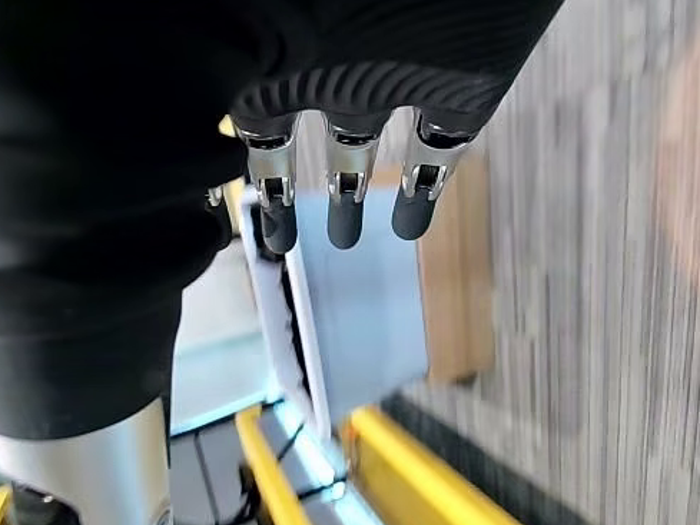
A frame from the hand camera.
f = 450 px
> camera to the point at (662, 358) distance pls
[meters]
0.574 m from the camera.
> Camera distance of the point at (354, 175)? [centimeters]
I'd say 16.1 cm.
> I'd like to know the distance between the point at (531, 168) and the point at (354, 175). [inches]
It comes to 24.9 in.
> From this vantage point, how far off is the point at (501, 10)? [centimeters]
Looks like 7.3 cm.
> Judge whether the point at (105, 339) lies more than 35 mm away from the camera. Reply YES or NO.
YES
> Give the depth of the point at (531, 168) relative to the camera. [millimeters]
The depth is 721 mm.
